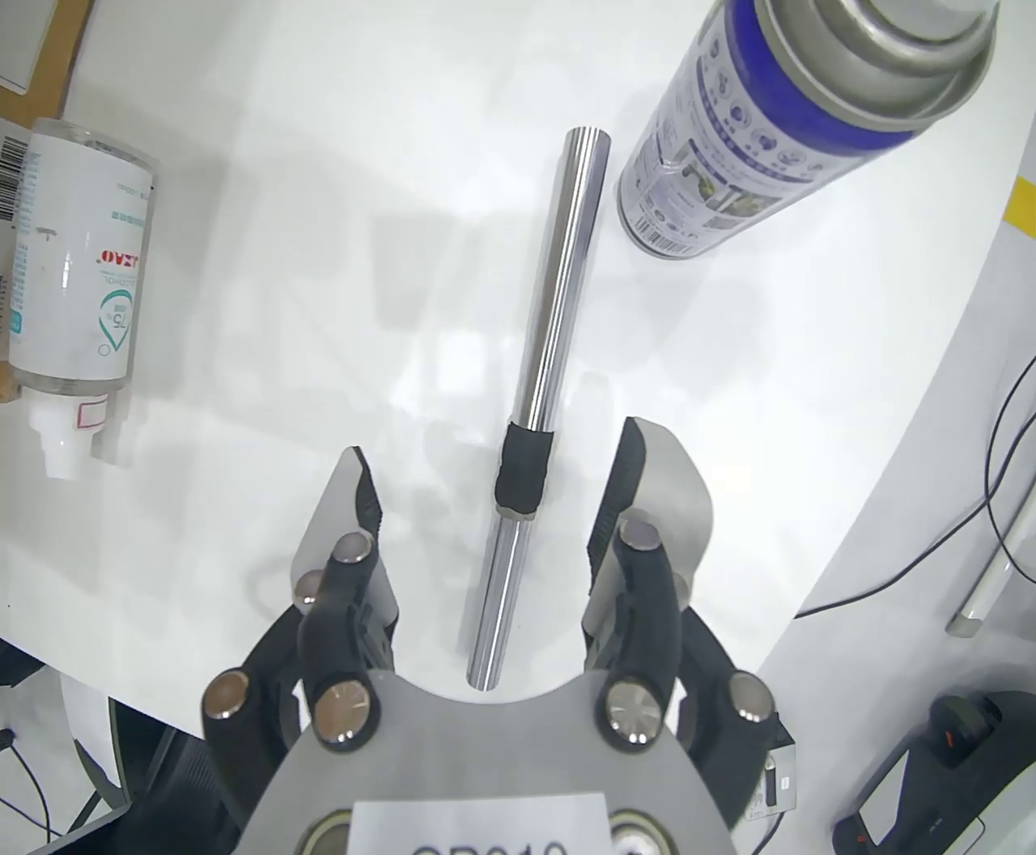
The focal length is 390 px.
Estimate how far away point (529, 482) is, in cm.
15.0
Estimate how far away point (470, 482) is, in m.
0.171
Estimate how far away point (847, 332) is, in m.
0.148
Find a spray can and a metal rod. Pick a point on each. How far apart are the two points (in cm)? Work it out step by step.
Spray can: at (777, 130), depth ≈ 6.2 cm
Metal rod: at (558, 299), depth ≈ 13.9 cm
Gap across the image ≈ 2.9 cm
Depth gap = 13.9 − 6.2 = 7.7 cm
Straight-line distance = √(gap across the image² + depth gap²) = √(2.9² + 7.7²) = 8.2 cm
